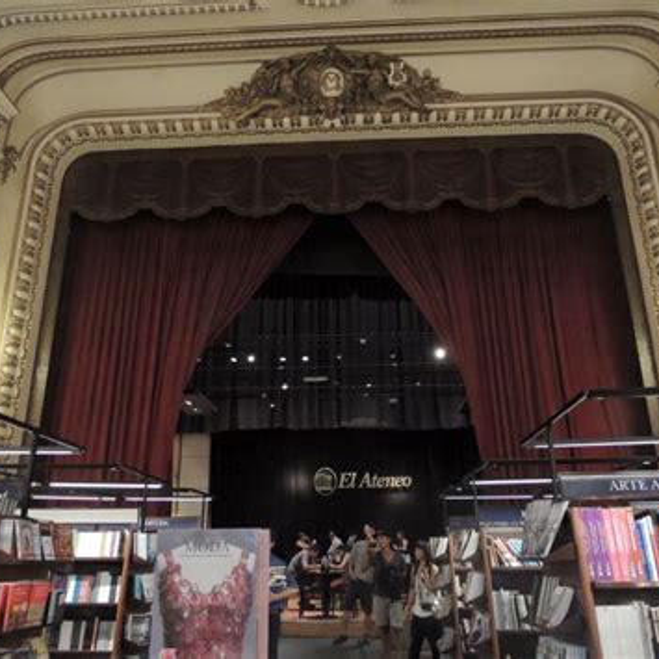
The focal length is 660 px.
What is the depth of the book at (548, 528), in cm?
285.6
